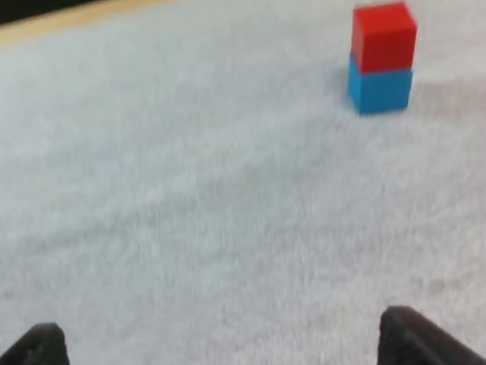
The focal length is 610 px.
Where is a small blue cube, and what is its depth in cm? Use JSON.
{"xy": [377, 93], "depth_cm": 47.1}
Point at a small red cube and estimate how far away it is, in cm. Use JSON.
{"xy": [384, 28], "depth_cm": 44.0}
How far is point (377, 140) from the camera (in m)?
0.468
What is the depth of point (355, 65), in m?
0.474
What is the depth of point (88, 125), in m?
0.543
